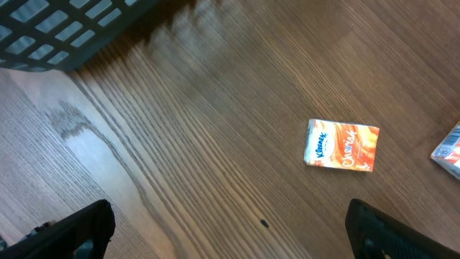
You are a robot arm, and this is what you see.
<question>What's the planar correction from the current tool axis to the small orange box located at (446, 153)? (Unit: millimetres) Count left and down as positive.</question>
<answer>-245, 67</answer>
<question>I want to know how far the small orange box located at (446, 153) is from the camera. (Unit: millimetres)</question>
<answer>261</answer>
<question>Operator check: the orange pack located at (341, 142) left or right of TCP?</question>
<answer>right</answer>
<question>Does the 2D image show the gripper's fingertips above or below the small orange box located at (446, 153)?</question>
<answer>below</answer>
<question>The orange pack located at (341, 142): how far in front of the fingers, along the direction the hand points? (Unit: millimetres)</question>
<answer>153</answer>
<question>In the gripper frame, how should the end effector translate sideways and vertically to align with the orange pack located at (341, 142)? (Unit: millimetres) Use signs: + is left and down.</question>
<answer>-122, 53</answer>
